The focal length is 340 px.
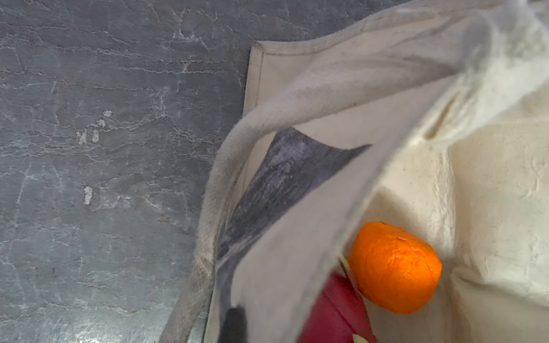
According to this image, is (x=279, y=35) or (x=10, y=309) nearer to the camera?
(x=10, y=309)

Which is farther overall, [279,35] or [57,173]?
[279,35]

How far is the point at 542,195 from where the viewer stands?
0.259m

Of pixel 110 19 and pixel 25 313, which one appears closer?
pixel 25 313

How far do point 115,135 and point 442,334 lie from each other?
1.046 feet

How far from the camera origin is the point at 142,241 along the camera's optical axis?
30.0 centimetres

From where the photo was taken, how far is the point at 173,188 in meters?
0.309

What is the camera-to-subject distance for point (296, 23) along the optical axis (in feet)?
1.156

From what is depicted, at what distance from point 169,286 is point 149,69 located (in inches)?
7.21

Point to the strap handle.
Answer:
(208, 212)

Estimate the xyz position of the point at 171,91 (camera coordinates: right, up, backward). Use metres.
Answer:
(-0.097, 0.071, -0.309)

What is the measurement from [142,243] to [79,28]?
18.8cm

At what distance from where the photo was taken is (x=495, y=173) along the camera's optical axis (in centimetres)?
27.6

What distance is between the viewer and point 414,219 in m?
0.326

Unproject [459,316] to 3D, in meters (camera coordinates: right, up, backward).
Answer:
(0.147, -0.107, -0.307)

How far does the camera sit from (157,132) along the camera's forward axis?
304 mm

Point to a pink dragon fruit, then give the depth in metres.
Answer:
(332, 340), 0.252 metres

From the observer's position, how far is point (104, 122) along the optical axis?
11.40 inches

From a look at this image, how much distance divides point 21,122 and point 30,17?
0.087m
